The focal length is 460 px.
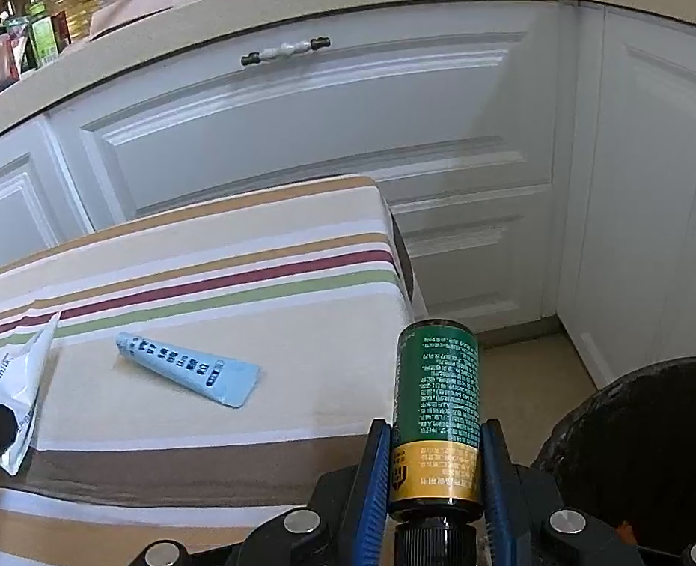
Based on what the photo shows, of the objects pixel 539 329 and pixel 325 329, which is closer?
pixel 325 329

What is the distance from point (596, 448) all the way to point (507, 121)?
1.784 ft

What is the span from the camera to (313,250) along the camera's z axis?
0.926 feet

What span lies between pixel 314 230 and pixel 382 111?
1.295ft

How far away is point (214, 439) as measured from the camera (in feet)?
0.59

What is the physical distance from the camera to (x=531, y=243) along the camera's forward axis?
78.0cm

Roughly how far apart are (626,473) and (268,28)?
2.059ft

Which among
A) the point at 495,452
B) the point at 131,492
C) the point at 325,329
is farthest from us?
the point at 325,329

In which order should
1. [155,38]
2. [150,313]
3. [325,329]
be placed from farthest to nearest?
1. [155,38]
2. [150,313]
3. [325,329]

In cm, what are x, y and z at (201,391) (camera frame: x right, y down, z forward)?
(-6.8, 4.8, 20.0)

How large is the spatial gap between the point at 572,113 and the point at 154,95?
2.051 ft

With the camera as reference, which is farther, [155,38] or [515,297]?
[515,297]

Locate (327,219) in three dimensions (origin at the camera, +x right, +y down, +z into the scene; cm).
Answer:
(-1.5, -4.3, 31.3)

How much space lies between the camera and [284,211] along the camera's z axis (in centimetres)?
33.6

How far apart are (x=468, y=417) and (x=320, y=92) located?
23.14 inches

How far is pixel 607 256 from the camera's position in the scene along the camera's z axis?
2.038 ft

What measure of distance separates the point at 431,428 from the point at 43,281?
385 millimetres

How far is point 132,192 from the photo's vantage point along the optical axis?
674 millimetres

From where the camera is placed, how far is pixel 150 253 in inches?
13.11

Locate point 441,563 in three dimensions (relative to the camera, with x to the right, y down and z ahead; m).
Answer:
(0.018, 0.060, 0.085)

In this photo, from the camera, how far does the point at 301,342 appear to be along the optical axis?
218 millimetres

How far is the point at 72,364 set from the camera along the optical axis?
0.25m

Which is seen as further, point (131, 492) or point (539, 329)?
point (539, 329)
